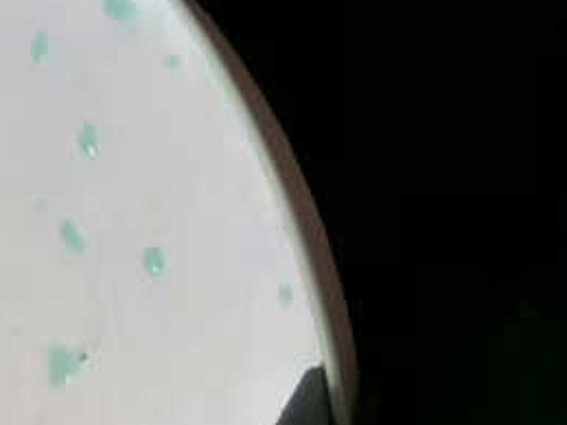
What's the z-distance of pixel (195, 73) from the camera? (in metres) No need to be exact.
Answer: approx. 0.10 m
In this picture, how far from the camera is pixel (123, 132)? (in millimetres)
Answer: approx. 102 mm
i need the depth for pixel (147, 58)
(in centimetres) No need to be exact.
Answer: approx. 10 cm
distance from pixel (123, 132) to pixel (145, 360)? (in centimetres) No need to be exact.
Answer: approx. 3 cm
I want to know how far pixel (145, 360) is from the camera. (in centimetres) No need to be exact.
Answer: approx. 11 cm
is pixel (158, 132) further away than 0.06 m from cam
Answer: yes
